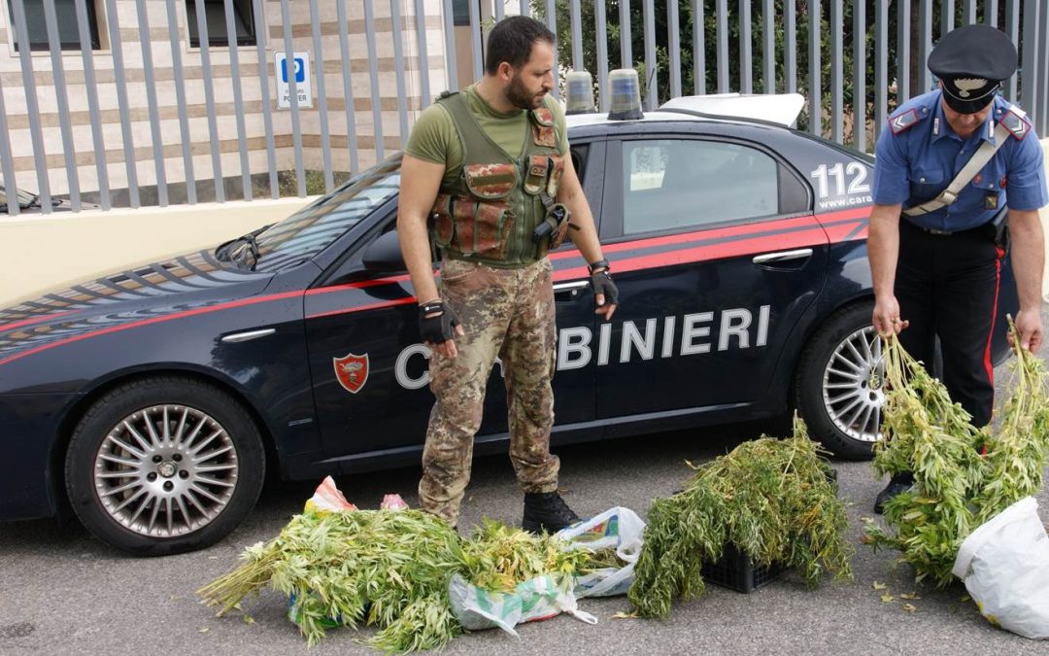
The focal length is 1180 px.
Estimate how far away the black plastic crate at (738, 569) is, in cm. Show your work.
Endpoints: (702, 574), (784, 570)
Actual span ≈ 28.2 cm
Span in pixels = sqrt((784 - 702)^2 + (574 - 570)^2) = 82 px
Distance from the camera = focal length * actual span / span in pixels = 1180 * 28.2 / 82 = 405.8 cm
